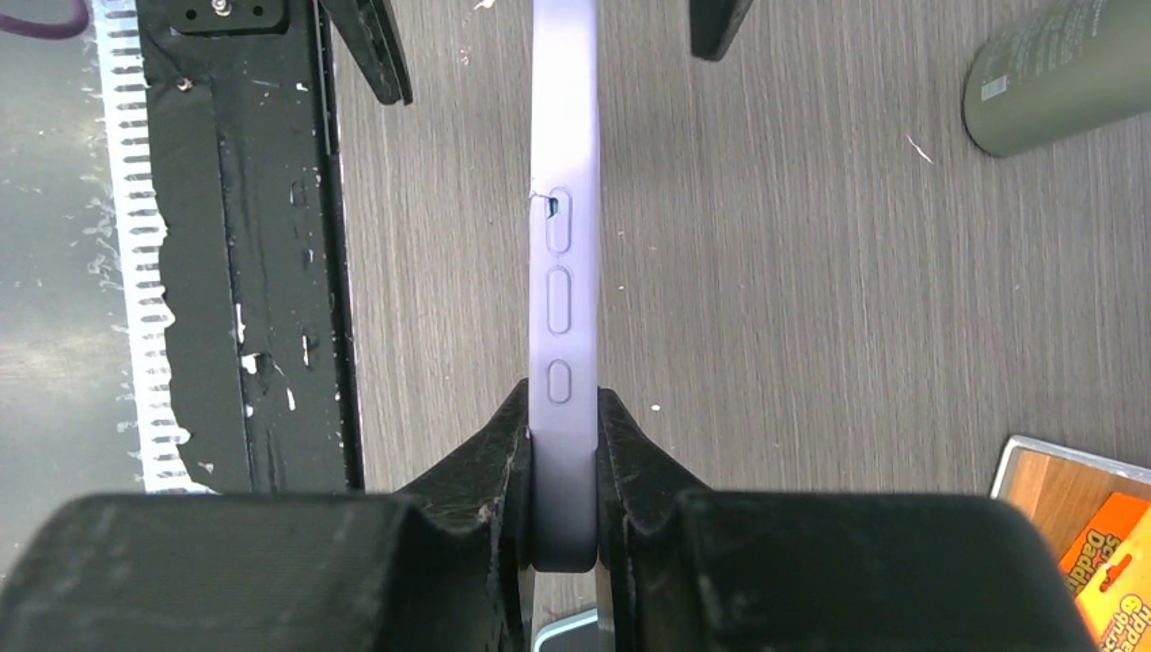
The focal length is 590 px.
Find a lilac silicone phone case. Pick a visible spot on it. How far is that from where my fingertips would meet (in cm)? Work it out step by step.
Where the fingertips would meet: pixel (566, 394), depth ~ 14.9 cm
Lilac silicone phone case: pixel (565, 112), depth ~ 10.6 cm
Forward = object depth - fingertip depth = 10.6 - 14.9 = -4.3 cm
Right of the fingertips ~ 0.1 cm
Down from the fingertips ~ -5.6 cm
Total distance = sqrt(forward**2 + right**2 + down**2) = sqrt((-4.3)**2 + 0.1**2 + (-5.6)**2) = 7.1 cm
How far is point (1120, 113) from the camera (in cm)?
29.6
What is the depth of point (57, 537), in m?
0.033
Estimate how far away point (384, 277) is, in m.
0.372
